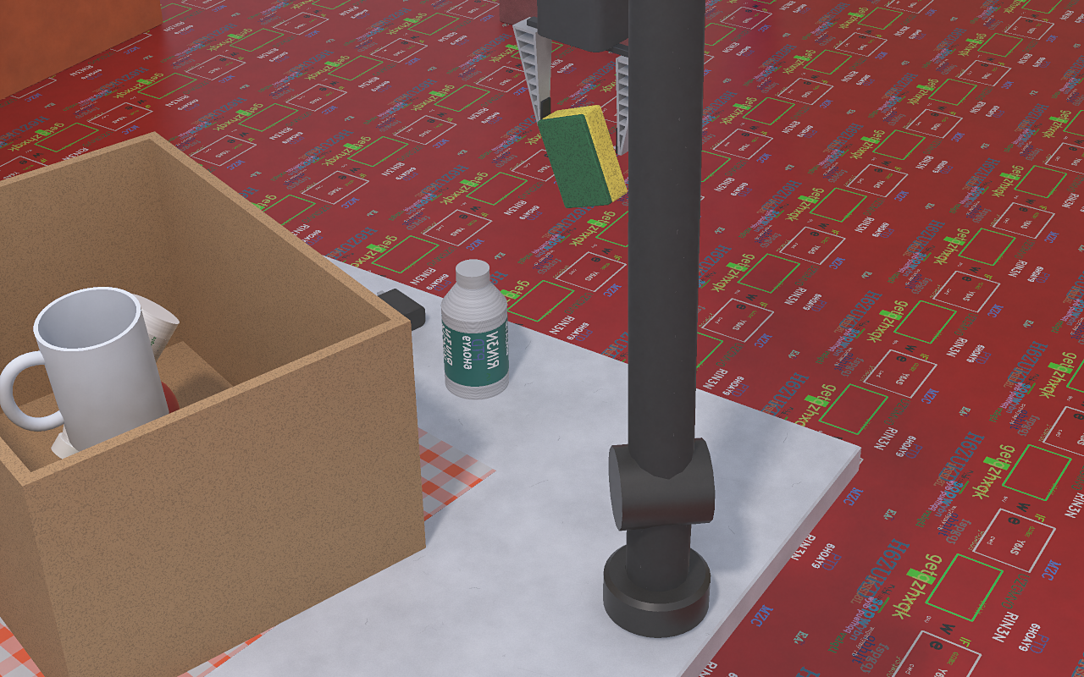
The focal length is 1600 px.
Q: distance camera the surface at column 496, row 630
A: 1.21 m
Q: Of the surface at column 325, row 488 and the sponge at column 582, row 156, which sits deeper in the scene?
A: the sponge at column 582, row 156
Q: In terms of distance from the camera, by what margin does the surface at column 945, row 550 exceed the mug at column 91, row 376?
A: 1.10 m
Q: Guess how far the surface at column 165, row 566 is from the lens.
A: 1.12 m
